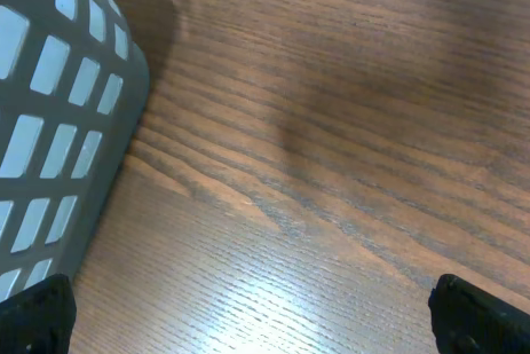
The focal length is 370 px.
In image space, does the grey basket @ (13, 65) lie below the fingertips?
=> No.
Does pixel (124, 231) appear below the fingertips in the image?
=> No.
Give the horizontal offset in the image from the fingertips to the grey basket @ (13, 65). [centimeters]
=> 7.6 cm to the left.
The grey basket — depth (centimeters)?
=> 12.1 cm.
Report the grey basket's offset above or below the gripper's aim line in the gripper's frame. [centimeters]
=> 4.8 cm up.
